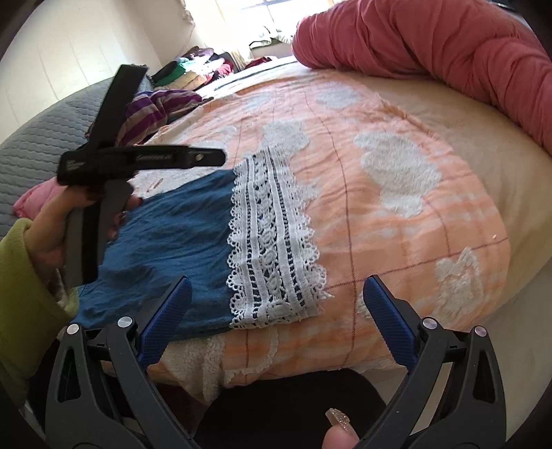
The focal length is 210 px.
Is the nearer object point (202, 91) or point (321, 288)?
point (321, 288)

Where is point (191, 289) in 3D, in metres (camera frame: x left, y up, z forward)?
(0.047, -0.039, 0.109)

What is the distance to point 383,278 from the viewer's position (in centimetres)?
12.6

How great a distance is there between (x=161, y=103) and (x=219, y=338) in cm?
102.3

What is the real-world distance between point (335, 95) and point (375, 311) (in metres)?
0.467

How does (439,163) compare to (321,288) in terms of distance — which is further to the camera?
(439,163)

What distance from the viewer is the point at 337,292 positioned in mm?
132

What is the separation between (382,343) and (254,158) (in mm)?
239

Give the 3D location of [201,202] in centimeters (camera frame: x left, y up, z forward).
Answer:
(8.7, 2.1, 24.0)

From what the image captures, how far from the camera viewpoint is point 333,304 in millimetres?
128

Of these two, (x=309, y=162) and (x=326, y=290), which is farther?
(x=309, y=162)

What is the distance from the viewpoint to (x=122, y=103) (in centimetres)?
12.2

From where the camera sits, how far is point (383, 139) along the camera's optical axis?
225mm

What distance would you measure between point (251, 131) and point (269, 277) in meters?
0.348

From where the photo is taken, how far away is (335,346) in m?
0.120

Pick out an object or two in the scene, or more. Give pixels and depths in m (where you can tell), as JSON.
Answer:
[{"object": "lace hem", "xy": [273, 249]}, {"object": "striped purple garment", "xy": [155, 111], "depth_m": 0.748}, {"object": "pants", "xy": [173, 238], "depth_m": 0.217}]

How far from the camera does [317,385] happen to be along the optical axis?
122 millimetres

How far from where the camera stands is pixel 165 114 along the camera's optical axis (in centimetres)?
78.9
